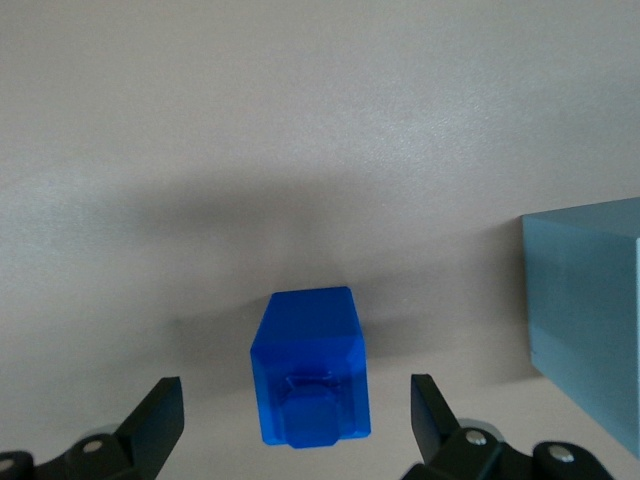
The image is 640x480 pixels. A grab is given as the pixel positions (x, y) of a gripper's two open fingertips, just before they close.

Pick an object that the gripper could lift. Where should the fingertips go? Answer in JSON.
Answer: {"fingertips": [[236, 373], [388, 360]]}

